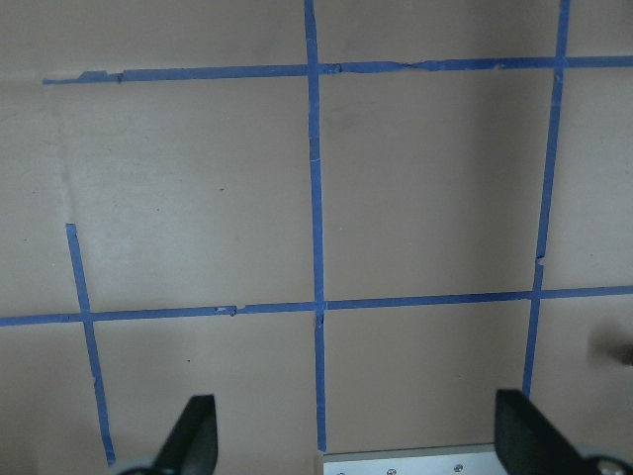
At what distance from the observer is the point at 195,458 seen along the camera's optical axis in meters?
0.122

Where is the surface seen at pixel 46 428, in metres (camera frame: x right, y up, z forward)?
(-0.309, -0.218, 0.521)

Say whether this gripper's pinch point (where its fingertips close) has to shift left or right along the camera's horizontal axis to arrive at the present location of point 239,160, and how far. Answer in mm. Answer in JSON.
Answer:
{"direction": "left", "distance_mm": 89}

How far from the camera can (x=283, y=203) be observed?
1.520ft

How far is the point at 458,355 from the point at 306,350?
0.172 meters

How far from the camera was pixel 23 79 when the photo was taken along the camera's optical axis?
420 mm

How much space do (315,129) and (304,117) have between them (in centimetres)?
1.5

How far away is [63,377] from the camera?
50.4 centimetres

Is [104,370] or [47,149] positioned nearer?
[47,149]

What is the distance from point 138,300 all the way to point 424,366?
1.056 feet

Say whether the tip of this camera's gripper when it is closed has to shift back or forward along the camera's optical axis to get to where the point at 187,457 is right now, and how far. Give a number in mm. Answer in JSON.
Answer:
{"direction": "back", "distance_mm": 46}

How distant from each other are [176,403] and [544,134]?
48.6 cm

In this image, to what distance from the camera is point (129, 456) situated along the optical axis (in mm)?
536

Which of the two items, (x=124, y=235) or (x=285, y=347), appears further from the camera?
(x=285, y=347)

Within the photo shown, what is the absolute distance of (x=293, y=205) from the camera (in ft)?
1.522

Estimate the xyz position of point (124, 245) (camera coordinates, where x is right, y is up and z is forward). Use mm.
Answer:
(-197, -9, 467)

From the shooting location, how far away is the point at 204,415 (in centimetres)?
13.2

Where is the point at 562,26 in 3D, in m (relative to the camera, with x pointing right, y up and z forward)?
(0.228, 0.198, 0.429)

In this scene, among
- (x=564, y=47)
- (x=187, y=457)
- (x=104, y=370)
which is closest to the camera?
(x=187, y=457)

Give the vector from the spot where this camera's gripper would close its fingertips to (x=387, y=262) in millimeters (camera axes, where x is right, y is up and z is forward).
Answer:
(61, 31, 326)

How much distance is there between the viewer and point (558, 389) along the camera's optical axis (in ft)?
1.767

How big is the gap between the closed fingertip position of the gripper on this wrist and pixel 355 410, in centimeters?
40.1

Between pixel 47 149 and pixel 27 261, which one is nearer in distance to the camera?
pixel 47 149

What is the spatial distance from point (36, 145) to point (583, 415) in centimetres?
66.9

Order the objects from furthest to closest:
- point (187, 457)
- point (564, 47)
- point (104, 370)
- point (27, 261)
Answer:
point (104, 370) > point (27, 261) > point (564, 47) > point (187, 457)

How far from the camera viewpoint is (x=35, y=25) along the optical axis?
40.9 cm

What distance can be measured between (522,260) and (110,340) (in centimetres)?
45.1
